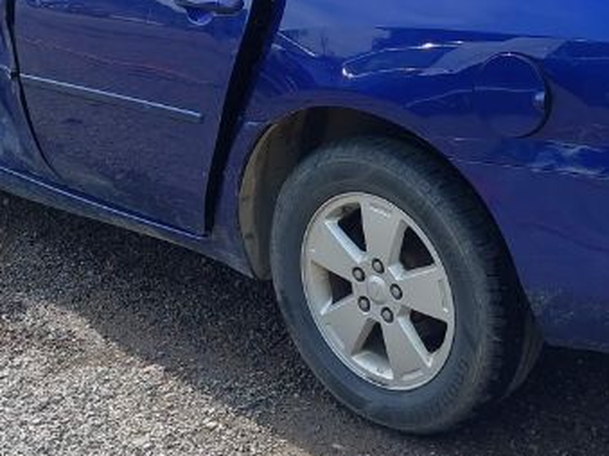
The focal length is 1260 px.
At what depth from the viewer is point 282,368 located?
141 inches

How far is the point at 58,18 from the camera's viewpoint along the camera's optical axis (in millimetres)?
3661

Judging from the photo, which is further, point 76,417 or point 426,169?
point 76,417

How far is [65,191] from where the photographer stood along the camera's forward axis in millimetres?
3960

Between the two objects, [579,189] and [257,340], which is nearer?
[579,189]

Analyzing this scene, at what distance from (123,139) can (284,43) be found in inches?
29.6

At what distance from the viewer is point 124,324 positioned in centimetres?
392

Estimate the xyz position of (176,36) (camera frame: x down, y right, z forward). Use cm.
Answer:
(-49, -33, 328)

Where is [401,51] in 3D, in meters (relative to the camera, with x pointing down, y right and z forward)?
(-0.39, 0.21, 2.75)

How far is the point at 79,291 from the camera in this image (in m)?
4.17

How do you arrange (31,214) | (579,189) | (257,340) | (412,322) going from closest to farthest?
(579,189) → (412,322) → (257,340) → (31,214)

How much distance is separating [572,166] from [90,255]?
2.31 metres

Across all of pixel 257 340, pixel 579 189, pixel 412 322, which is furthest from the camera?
pixel 257 340

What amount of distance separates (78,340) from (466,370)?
1.39 metres

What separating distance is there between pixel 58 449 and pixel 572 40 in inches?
65.0

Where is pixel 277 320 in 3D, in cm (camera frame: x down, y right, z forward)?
(28, -8, 389)

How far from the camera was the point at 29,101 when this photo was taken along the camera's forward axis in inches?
153

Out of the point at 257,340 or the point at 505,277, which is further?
the point at 257,340

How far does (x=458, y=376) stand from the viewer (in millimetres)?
2923

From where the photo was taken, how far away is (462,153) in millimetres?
2695

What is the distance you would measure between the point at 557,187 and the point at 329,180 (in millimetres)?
648

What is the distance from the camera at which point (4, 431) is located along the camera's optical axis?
336 cm

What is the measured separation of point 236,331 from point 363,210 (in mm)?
965
